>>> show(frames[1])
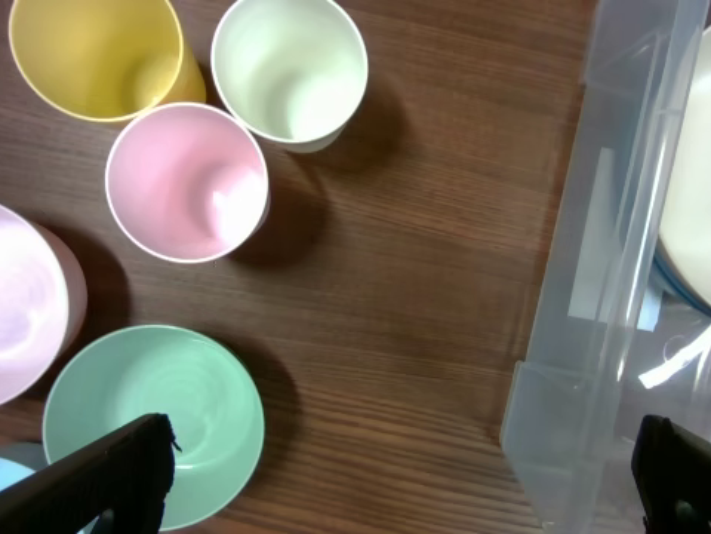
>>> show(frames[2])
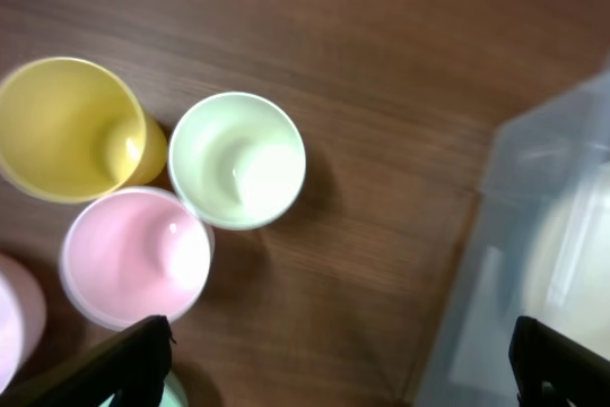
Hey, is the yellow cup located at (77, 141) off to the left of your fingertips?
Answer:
yep
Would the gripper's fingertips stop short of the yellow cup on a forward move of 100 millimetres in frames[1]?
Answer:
yep
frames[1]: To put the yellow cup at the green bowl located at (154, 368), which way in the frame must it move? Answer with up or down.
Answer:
down
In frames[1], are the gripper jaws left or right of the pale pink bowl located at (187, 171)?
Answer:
right
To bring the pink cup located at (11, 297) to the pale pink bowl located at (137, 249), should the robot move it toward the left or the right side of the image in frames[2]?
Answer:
right
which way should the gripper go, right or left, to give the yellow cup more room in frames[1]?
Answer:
right
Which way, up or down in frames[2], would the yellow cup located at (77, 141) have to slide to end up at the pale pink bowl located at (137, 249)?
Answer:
down
